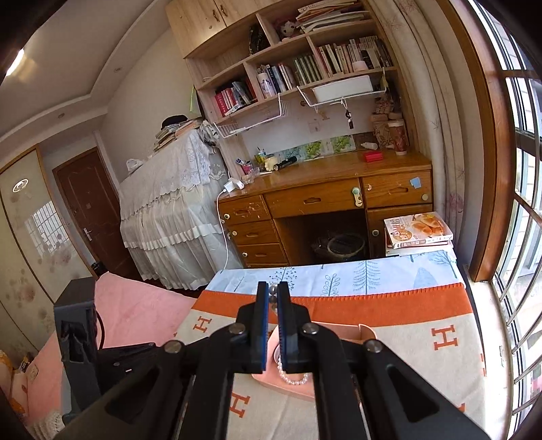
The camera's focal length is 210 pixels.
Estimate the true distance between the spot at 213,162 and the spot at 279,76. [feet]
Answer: 2.4 ft
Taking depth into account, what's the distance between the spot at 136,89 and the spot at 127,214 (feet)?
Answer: 4.8 ft
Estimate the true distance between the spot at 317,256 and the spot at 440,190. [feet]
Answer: 2.9 ft
